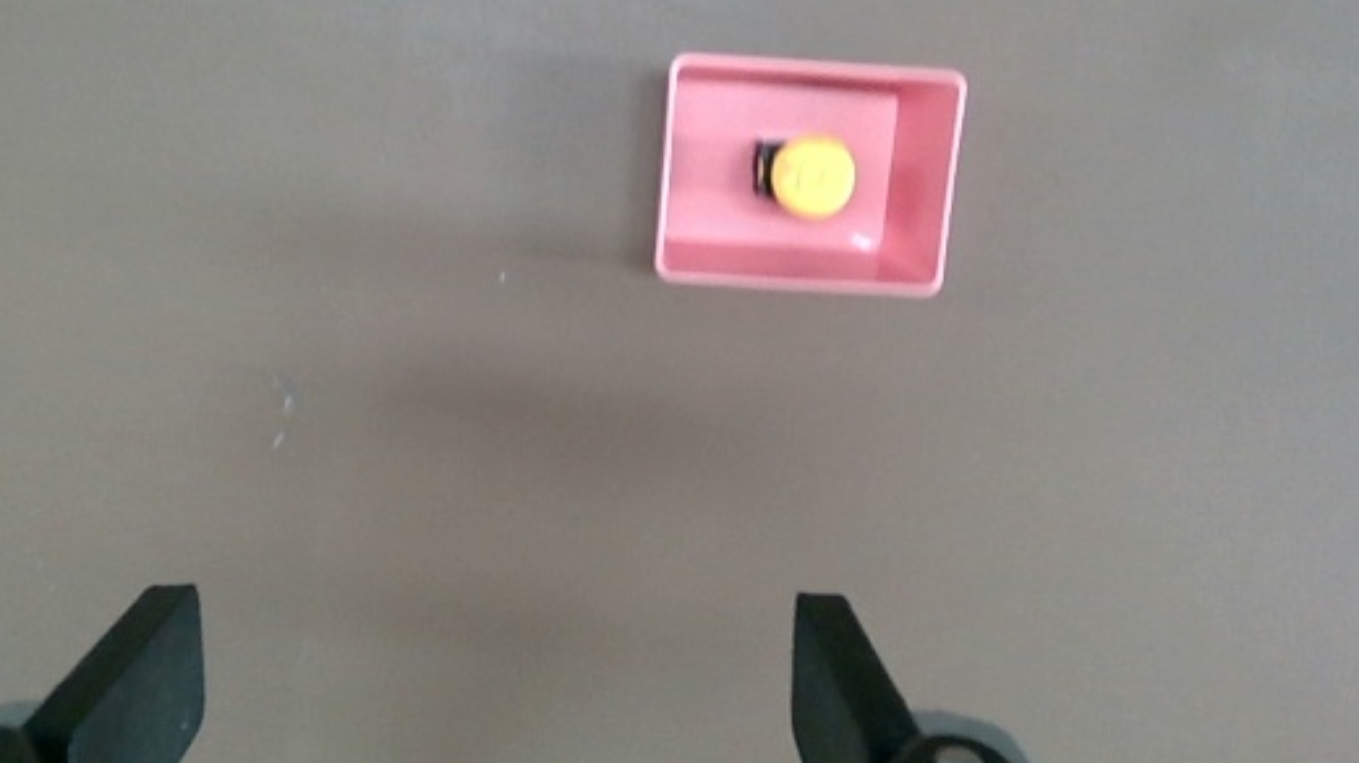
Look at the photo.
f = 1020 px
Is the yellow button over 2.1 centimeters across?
Yes.
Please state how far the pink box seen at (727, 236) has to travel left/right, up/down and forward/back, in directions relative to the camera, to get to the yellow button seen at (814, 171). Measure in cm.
Right by 3.0 centimeters, up by 3.0 centimeters and back by 7.8 centimeters.
